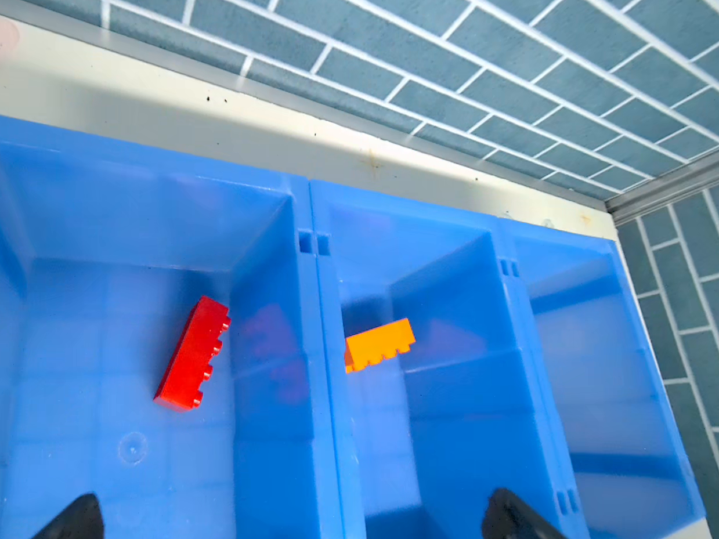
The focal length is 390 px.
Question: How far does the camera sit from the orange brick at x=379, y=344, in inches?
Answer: Depth: 11.9 in.

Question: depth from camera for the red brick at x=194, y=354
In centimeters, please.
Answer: 22.3 cm, roughly.

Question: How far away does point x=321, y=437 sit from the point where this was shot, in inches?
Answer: I'd estimate 6.7 in.

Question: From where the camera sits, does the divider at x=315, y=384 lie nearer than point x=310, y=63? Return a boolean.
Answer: true

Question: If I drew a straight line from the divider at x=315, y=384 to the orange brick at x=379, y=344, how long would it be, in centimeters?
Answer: roughly 13.1 cm

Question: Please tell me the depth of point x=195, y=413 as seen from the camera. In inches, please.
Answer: Somewhere near 9.4 in.

